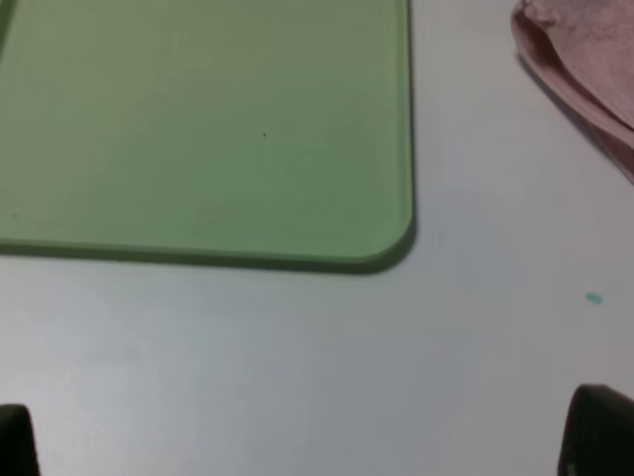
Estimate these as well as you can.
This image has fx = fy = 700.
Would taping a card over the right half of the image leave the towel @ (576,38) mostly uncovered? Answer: no
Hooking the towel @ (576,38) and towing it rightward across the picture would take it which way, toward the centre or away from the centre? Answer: away from the centre
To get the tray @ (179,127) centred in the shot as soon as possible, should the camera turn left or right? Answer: left
